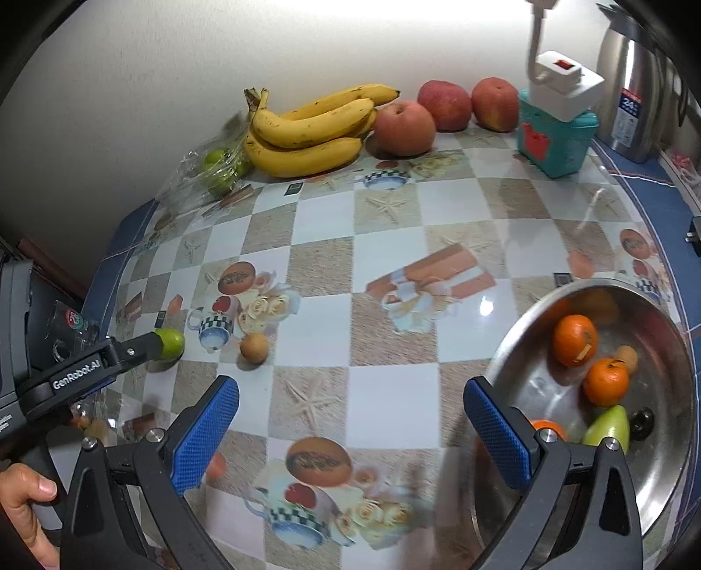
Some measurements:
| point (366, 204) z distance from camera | 26.4 centimetres |
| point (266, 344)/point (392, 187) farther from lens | point (392, 187) |
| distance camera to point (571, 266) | 17.4 centimetres |
